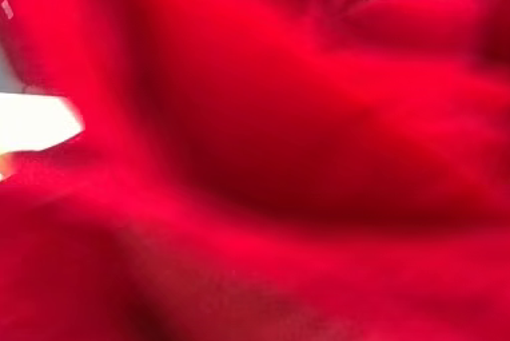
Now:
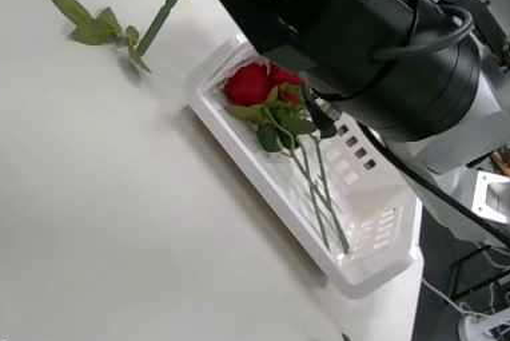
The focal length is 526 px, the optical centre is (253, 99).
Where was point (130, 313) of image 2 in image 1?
out of view
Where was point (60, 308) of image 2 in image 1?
out of view
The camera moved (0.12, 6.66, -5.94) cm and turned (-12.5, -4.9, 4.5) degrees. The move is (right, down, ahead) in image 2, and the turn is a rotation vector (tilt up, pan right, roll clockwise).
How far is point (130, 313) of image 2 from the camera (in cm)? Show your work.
In image 1: out of view, so can't triangulate
Depth by eye ≈ 44.5 cm
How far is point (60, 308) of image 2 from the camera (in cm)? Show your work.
In image 1: out of view, so can't triangulate
Depth by eye ≈ 40.2 cm
